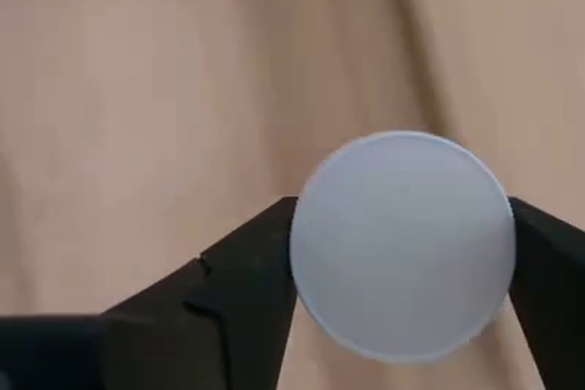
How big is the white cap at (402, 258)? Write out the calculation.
Physical size ≈ 4.4 cm
Edge pixels: (402, 132), (402, 361)
Size in the image = 361 - 132 = 229 px
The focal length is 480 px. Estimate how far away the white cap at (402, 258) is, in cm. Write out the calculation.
Depth = focal length * physical size / size in the image = 480 * 4.4 / 229 = 9.2 cm
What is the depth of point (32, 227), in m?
0.203
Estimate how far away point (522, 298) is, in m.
0.092
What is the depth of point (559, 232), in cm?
8.6
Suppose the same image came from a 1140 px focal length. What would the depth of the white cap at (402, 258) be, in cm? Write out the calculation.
Depth = focal length * physical size / size in the image = 1140 * 4.4 / 229 = 21.9 cm
